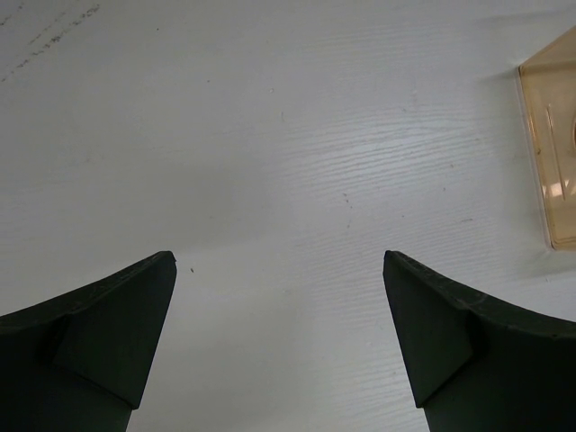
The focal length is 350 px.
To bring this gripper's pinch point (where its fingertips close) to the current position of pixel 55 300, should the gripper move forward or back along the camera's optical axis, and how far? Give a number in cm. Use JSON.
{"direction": "back", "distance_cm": 5.6}

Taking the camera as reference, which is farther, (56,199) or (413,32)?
(413,32)

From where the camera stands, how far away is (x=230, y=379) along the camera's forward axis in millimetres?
252

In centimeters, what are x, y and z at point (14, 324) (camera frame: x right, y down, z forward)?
(-6.0, 2.2, 7.6)

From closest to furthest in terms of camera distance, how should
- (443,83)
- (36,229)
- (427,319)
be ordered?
(427,319), (36,229), (443,83)

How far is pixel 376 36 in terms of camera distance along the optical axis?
27.6 centimetres

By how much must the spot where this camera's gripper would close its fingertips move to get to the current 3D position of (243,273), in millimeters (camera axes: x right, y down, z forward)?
(-28, 22, 107)

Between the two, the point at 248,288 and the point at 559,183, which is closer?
the point at 248,288

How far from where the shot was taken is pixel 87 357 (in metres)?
0.09

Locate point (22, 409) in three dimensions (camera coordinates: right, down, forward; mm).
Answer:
(-53, 37, 69)

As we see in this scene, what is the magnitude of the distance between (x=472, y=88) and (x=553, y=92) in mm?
71

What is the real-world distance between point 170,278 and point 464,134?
9.75 inches

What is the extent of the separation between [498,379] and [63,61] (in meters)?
0.31

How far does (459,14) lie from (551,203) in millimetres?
171

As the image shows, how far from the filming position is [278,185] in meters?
0.26

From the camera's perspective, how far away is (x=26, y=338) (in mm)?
68

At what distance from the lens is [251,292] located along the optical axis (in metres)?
0.26

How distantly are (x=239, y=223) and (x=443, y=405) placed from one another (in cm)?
18.8

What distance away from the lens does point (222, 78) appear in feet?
0.86

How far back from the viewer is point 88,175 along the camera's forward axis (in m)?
0.25

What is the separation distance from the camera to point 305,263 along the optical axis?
261mm

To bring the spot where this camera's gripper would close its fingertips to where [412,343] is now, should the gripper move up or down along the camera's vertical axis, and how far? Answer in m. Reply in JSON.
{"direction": "down", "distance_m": 0.024}

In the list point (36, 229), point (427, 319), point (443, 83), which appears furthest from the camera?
point (443, 83)

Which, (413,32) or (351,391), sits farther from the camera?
(413,32)

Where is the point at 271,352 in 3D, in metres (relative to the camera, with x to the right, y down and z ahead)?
(-0.014, 0.095, 0.255)

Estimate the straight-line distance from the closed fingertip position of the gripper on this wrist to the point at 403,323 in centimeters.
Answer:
5.6

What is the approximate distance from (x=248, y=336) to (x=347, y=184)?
5.28 inches
